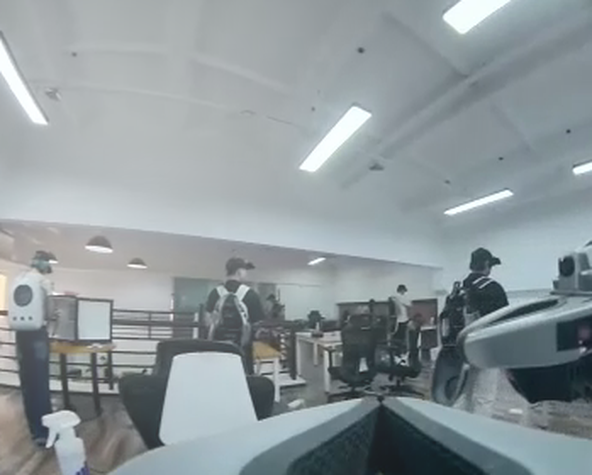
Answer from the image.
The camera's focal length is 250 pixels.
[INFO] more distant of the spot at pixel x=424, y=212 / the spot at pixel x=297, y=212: the spot at pixel x=424, y=212
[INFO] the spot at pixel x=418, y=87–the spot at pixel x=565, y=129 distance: 2.08 meters
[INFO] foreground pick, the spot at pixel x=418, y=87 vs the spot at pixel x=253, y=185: the spot at pixel x=418, y=87
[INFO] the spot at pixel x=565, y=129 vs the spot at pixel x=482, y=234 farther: the spot at pixel x=482, y=234
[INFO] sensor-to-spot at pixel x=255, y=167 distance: 4.16 meters
